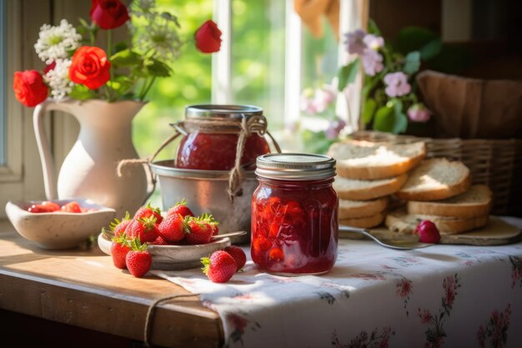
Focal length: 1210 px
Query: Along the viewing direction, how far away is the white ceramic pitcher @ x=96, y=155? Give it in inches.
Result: Around 55.4 inches
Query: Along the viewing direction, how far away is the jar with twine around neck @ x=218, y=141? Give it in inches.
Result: Around 53.3 inches
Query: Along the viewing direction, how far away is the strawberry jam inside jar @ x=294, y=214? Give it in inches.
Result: Around 47.5 inches
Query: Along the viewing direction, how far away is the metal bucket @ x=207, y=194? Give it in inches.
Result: Around 52.6 inches
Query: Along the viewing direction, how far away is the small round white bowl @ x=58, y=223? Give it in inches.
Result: Around 51.2 inches
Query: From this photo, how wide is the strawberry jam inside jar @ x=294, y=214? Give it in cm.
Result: Around 8.5 centimetres
